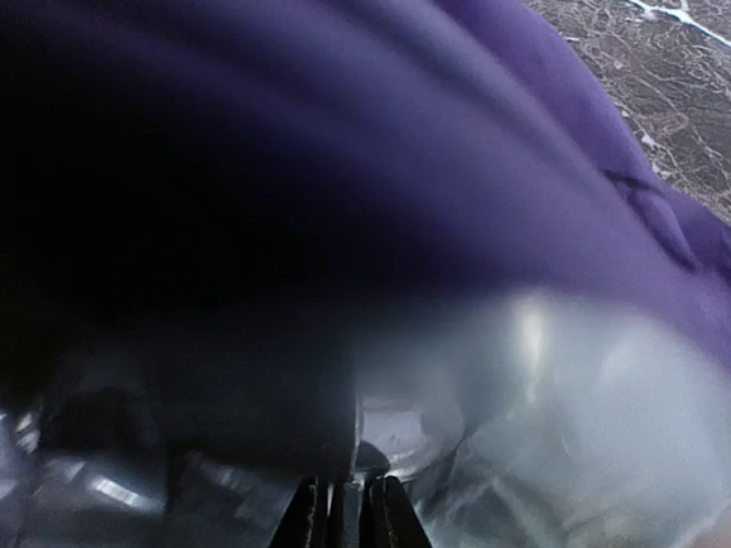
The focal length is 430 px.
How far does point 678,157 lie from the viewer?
0.19m

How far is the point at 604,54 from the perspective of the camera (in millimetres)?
224

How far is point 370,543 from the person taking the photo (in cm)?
6.6

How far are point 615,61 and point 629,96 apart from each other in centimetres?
3.1

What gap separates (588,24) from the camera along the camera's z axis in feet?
0.77

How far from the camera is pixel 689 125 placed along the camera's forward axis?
18.9 cm

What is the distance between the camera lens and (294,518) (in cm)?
6.9

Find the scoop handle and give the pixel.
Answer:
[350, 546]

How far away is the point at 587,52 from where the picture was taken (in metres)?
0.23

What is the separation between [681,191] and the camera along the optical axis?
18.1 cm

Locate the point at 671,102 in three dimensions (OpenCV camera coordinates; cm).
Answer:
(18.1, -10.0, 19.8)

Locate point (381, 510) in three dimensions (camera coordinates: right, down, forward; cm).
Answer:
(0.3, 4.4, 7.3)
